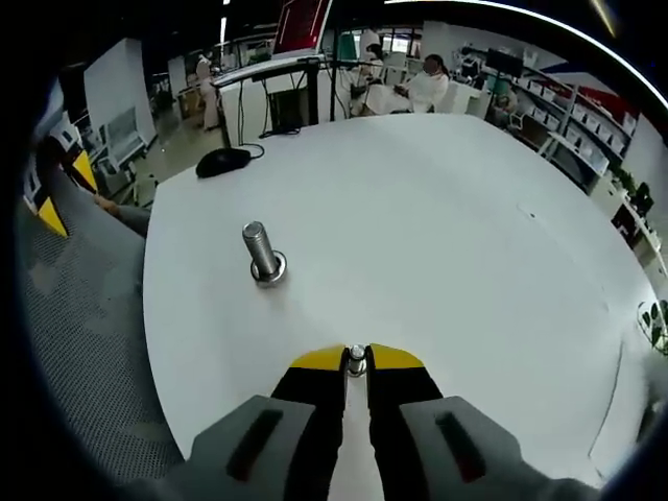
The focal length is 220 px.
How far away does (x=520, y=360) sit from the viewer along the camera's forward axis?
0.499 feet

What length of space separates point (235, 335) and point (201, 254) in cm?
11.8

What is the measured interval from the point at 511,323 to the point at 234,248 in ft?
1.057

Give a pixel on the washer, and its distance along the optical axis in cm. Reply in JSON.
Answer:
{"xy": [357, 361], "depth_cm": 11.7}

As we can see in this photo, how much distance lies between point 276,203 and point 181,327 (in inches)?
7.80

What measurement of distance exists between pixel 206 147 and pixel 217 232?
9.640 ft

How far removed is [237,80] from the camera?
0.322 m

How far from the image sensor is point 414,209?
0.932ft

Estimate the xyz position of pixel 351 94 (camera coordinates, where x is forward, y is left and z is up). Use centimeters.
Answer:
(194.7, -2.2, 165.1)

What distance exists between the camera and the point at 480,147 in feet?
1.578

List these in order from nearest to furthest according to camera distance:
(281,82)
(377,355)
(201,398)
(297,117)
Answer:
(377,355)
(201,398)
(281,82)
(297,117)

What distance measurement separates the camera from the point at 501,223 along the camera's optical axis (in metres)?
0.279

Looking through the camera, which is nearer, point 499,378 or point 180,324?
point 499,378

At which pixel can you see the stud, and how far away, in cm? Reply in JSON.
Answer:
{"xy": [261, 251], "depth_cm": 17.0}

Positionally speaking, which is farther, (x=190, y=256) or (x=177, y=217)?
(x=177, y=217)

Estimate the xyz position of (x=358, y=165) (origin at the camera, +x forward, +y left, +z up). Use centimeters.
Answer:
(35.3, -1.6, 14.0)

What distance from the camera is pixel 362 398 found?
0.143m

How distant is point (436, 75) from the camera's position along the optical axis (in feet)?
5.019

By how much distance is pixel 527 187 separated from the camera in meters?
0.373
